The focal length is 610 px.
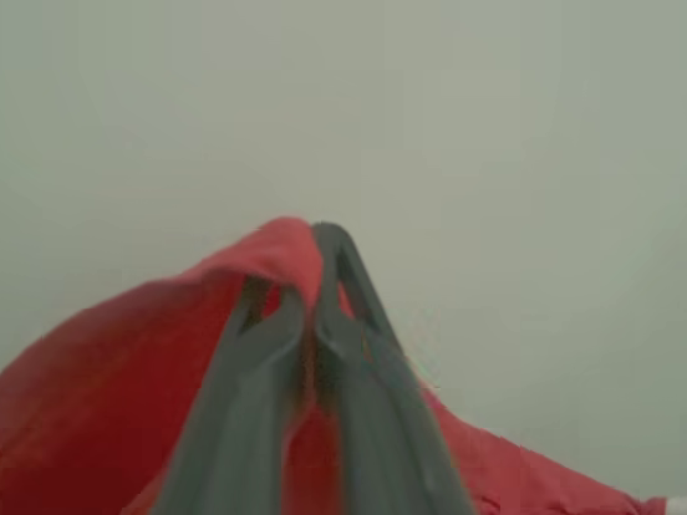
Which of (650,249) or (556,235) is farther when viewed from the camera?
(650,249)

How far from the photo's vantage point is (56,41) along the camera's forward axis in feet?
0.991

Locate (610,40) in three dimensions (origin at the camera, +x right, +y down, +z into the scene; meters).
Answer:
(0.203, -0.167, 0.470)

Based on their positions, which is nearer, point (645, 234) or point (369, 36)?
point (369, 36)

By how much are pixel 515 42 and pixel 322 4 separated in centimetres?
15.4

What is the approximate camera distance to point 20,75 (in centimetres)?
30.1

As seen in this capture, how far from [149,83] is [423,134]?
0.196 metres

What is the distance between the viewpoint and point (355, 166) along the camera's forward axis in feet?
1.382

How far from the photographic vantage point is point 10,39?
0.291 m

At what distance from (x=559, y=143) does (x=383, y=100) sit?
0.171 metres

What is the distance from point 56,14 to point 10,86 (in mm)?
46

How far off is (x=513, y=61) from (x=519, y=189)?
0.107 meters

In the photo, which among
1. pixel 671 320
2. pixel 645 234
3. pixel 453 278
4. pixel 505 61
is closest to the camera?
pixel 505 61

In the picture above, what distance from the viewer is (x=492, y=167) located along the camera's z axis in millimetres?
476

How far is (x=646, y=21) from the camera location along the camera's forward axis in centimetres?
47.6

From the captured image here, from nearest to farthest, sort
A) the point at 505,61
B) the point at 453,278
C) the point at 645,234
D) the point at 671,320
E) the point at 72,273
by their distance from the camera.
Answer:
the point at 72,273
the point at 505,61
the point at 453,278
the point at 645,234
the point at 671,320

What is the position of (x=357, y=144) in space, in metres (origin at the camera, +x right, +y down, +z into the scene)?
(0.010, -0.078, 0.415)

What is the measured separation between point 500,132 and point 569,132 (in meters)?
0.069

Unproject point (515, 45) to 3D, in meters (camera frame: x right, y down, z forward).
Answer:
(0.123, -0.152, 0.435)

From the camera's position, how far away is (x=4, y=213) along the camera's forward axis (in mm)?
329

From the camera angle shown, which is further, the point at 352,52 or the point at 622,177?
the point at 622,177

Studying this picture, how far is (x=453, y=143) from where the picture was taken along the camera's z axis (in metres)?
0.450

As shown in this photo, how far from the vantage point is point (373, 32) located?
38.2cm
